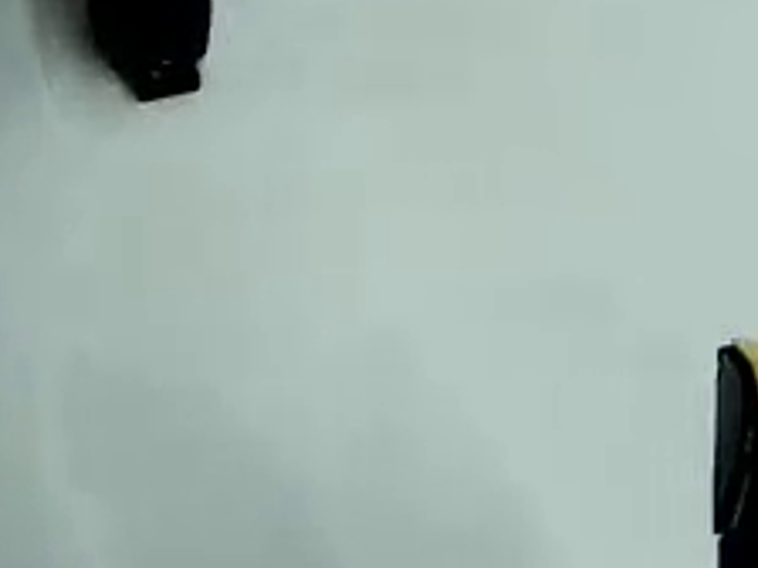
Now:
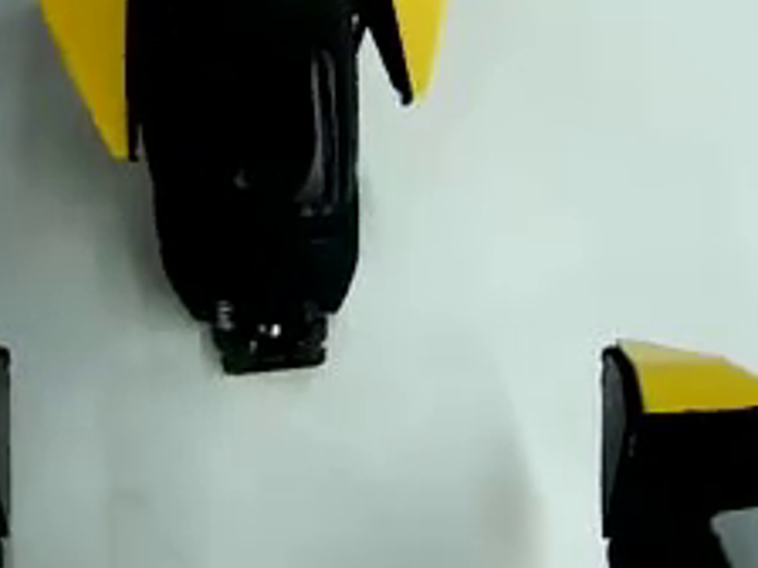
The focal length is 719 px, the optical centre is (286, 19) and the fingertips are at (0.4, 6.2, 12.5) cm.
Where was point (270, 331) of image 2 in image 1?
[166, 63]
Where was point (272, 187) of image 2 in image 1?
out of view
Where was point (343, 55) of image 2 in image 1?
out of view
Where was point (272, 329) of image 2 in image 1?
[167, 62]
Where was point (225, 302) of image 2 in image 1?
[135, 45]
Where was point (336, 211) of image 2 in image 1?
out of view
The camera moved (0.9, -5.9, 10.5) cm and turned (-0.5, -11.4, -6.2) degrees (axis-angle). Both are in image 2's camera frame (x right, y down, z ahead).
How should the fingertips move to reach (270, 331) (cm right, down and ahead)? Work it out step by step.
Same point in image 1: (166, 63)
Lens distortion: too large to triangulate
Depth ≈ 14.9 cm
Right of the camera ≈ -0.3 cm
Down from the camera ≈ 6.9 cm
Offset = (right, down, depth) - fingertips = (-0.3, 6.9, 14.9) - (0.4, 6.2, 12.5) = (-0.7, 0.7, 2.4) cm
Between the fingers? no
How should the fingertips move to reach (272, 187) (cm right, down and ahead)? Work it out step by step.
Same point in image 1: out of view, so can't triangulate
Depth ≈ 13.8 cm
Right of the camera = (x - centre x) * depth / focal length = (272 - 286) * 13.8 / 719 = -0.3 cm
Down from the camera = (y - centre y) * depth / focal length = (187 - 19) * 13.8 / 719 = 3.2 cm
Offset = (right, down, depth) - fingertips = (-0.3, 3.2, 13.8) - (0.4, 6.2, 12.5) = (-0.7, -3.0, 1.3) cm
Between the fingers? no
